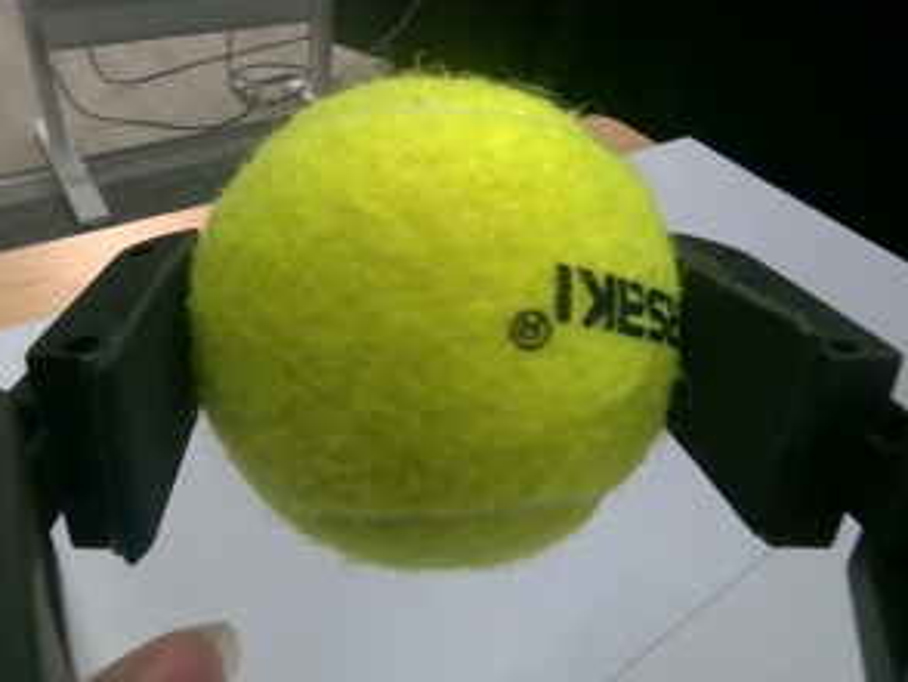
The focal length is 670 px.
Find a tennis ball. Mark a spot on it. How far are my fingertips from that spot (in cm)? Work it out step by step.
Where the fingertips would meet: at (412, 307), depth ≈ 10.8 cm
Tennis ball: at (433, 297), depth ≈ 7.7 cm
Ahead = object depth - fingertip depth = 7.7 - 10.8 = -3.1 cm
Right of the fingertips ≈ 0.1 cm
Down from the fingertips ≈ 0.0 cm
Total distance = √(ahead² + right² + down²) = √((-3.1)² + 0.1² + 0.0²) = 3.1 cm
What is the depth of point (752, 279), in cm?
9.0
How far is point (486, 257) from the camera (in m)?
0.08
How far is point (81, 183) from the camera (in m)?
1.62
